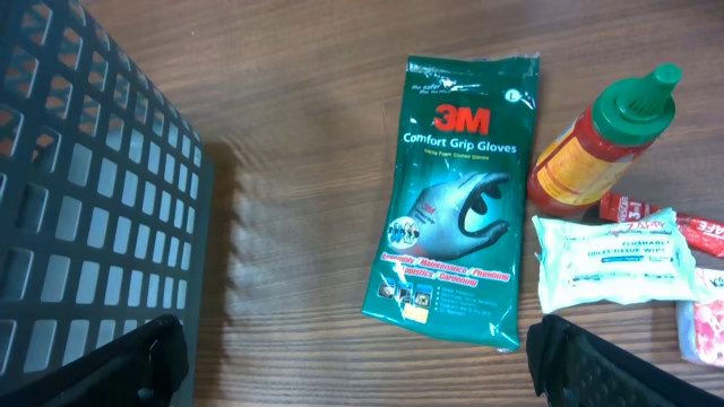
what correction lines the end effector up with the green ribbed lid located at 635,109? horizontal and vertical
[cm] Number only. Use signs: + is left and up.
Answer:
(-15.8, 2.9)
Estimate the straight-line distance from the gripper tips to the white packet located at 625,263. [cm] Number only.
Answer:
29.4
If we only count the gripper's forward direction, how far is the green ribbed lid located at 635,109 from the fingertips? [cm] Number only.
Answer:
14.3
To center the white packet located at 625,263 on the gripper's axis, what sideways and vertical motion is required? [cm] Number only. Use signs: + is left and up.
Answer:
(-21.3, -10.2)
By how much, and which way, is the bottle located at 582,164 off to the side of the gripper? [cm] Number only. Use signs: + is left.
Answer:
-15.6
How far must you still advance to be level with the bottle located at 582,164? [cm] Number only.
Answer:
17.6
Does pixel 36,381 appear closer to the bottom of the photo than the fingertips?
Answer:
yes
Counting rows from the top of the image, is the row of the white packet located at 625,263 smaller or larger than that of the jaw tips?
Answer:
smaller
